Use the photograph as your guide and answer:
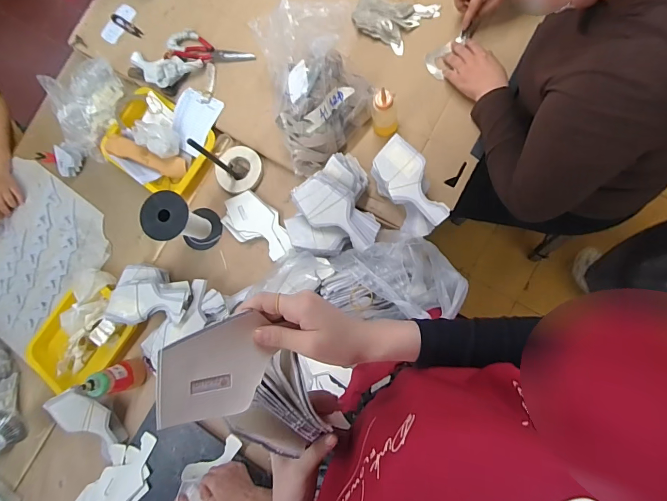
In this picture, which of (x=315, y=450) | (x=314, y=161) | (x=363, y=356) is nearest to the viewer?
(x=363, y=356)

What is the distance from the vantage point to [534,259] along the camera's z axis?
4.576 feet

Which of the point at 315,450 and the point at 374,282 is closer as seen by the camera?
the point at 315,450

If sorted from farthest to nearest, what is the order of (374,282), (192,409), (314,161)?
(314,161), (374,282), (192,409)

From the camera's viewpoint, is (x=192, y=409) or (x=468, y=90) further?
(x=468, y=90)

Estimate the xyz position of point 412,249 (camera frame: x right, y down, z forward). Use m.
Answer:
(0.146, -0.002, 0.712)

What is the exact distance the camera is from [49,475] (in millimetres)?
883

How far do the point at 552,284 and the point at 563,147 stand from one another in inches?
38.27

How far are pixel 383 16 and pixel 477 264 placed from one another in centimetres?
91.3

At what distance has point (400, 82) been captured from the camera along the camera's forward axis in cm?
82.9

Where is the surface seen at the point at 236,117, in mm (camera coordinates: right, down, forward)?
(-225, -308, 890)

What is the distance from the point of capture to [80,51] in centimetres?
94.8

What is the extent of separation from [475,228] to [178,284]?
3.462ft

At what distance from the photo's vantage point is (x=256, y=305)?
35.7 cm

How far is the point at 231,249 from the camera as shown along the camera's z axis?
0.874 metres

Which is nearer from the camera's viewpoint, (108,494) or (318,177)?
(318,177)

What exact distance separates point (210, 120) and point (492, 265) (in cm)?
107.6

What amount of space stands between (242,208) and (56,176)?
50.6 cm

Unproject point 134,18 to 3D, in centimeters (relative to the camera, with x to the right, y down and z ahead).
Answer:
(-47.9, -55.8, 92.7)

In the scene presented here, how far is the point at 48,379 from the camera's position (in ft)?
2.865

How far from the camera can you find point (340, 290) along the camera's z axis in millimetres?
731

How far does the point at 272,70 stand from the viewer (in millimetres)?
821

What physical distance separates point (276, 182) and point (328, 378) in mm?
438
